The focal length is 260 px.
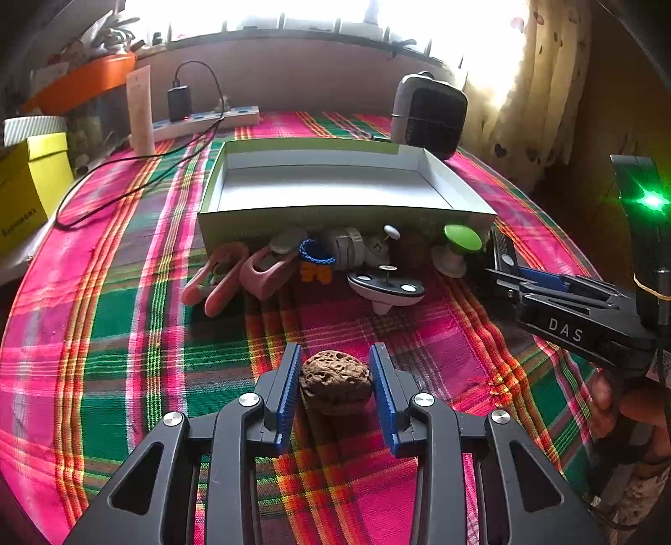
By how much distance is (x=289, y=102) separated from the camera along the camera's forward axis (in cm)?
52.2

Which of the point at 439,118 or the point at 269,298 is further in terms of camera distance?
the point at 439,118

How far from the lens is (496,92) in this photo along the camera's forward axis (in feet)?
1.701

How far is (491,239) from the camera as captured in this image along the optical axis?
199 mm

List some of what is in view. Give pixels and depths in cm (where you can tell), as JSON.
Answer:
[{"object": "brown wrinkled walnut", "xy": [336, 382], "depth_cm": 9.8}, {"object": "power strip", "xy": [206, 122], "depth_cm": 34.6}, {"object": "blue ring", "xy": [318, 250]}, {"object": "yellow box", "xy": [29, 185]}, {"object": "white tube", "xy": [141, 109]}, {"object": "shallow white box", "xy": [344, 210], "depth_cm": 16.2}]

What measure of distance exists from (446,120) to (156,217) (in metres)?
0.397

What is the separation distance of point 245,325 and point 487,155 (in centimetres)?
90.0

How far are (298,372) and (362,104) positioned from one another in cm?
70.7

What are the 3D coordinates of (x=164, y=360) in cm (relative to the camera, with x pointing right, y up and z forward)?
(-9.2, -4.1, 11.3)

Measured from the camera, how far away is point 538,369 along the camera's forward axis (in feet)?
0.445

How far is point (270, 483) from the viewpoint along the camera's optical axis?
85mm

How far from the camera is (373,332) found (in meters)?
0.144

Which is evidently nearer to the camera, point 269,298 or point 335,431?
point 335,431

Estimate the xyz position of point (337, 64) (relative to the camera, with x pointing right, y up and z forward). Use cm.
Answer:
(0.5, 55.2, 47.5)

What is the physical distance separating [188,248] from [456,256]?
202 mm

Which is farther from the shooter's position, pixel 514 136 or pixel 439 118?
pixel 514 136

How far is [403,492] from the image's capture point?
0.087 m

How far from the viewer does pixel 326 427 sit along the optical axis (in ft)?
0.350
